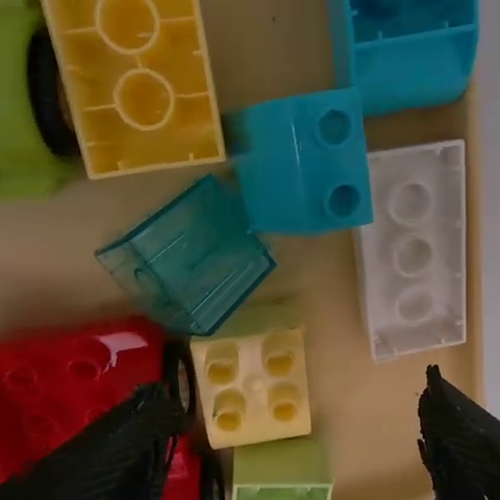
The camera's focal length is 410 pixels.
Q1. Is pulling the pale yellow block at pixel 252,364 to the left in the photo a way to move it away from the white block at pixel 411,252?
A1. Yes

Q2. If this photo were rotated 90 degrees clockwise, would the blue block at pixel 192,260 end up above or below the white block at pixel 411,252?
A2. Above

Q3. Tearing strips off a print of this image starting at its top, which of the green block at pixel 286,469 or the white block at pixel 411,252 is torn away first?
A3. The white block

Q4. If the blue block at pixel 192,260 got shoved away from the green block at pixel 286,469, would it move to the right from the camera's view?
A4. No

